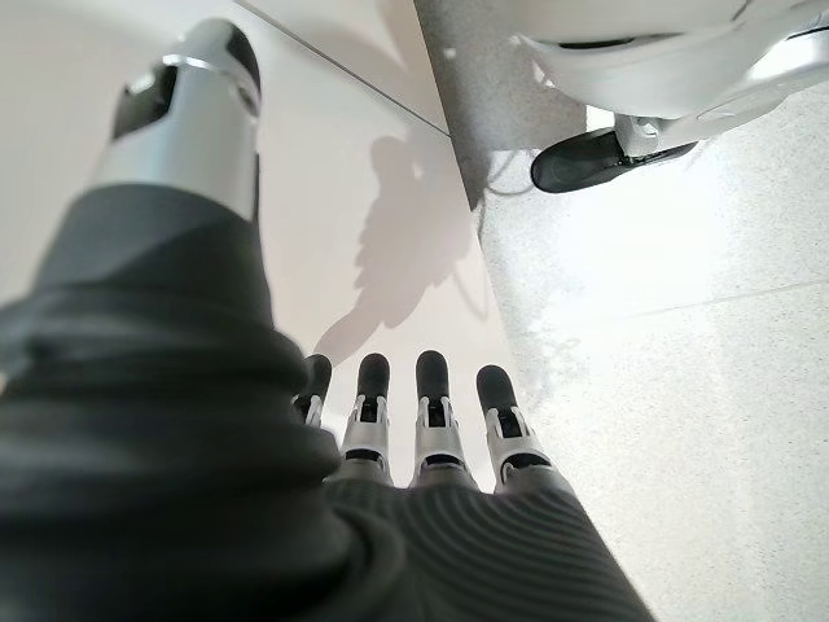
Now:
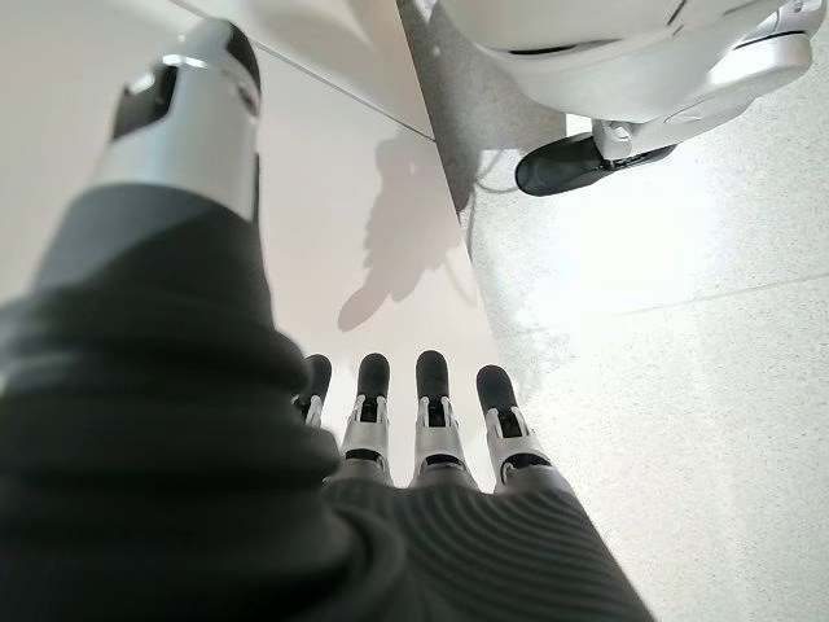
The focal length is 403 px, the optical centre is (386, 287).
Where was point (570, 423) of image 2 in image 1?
[583, 425]
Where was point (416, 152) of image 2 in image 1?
[431, 146]
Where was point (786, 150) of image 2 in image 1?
[811, 148]
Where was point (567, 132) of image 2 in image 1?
[587, 128]
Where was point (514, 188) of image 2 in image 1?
[530, 185]
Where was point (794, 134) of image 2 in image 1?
[819, 131]
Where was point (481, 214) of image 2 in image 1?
[494, 211]
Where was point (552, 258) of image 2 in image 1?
[567, 257]
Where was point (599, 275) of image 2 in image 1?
[615, 274]
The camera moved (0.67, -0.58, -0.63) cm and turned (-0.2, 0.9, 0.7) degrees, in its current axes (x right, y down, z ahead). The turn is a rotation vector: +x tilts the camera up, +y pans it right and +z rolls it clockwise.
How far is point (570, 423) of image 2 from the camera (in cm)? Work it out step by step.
Same point in image 1: (583, 425)
Lens distortion: small
With the camera's turn undone = (583, 425) rotated by (0.2, -0.9, -0.7) degrees = (577, 420)
Shift in x = 577 - 570 = 7 px, too small to triangulate
Depth by eye ≈ 61.2 cm
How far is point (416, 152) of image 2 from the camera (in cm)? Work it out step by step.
Same point in image 1: (431, 146)
Lens distortion: small
With the camera's turn undone = (431, 146) rotated by (0.2, -0.9, -0.7) degrees = (423, 144)
Shift in y = 144 - 152 = -8 px, too small to triangulate
Depth by eye ≈ 46.7 cm
